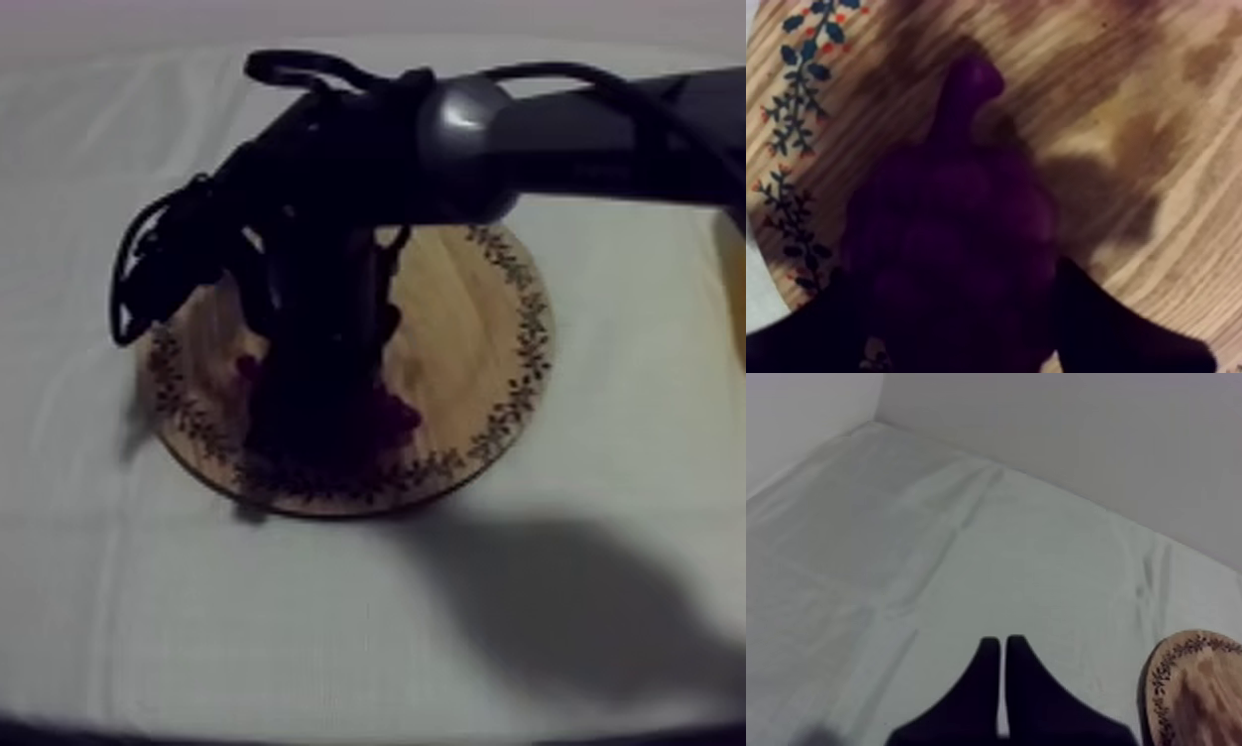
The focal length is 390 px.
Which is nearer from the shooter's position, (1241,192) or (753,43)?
(753,43)

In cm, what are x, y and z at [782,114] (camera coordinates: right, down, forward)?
(-6.8, -2.4, 11.0)

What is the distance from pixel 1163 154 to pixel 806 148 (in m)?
0.12

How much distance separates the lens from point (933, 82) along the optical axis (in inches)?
4.58

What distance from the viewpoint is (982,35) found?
4.48 inches

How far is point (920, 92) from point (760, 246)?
0.271 feet

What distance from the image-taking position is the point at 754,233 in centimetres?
12.2

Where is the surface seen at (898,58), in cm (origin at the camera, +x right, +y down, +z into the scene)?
(-2.9, -3.9, 11.2)

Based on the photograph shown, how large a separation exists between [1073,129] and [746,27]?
4.70 inches

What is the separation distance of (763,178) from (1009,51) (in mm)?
94

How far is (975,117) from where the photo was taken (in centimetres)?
12.3

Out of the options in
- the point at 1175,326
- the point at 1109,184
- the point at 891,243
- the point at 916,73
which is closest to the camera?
the point at 891,243

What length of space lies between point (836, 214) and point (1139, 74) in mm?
114

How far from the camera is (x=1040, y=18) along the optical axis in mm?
114

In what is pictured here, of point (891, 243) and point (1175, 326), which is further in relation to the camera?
point (1175, 326)

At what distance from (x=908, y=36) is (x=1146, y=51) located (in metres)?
0.08

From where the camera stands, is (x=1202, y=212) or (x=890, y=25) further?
(x=1202, y=212)

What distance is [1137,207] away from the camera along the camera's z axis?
139mm

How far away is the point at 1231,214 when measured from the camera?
143 mm

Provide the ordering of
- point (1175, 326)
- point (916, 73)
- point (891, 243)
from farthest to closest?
point (1175, 326), point (916, 73), point (891, 243)

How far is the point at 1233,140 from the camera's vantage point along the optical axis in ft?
0.43

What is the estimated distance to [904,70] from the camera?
0.11 meters

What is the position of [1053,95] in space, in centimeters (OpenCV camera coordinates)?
(2.0, -3.0, 12.3)
